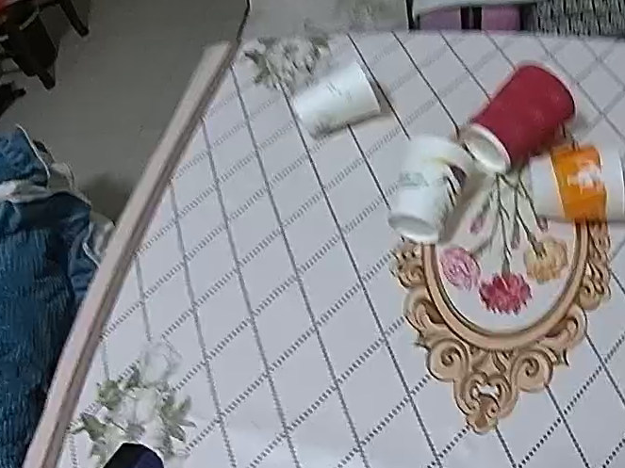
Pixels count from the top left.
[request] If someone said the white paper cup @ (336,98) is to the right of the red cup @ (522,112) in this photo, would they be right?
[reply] no
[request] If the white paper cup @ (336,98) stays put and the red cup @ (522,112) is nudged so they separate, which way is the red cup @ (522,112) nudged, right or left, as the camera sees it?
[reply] right
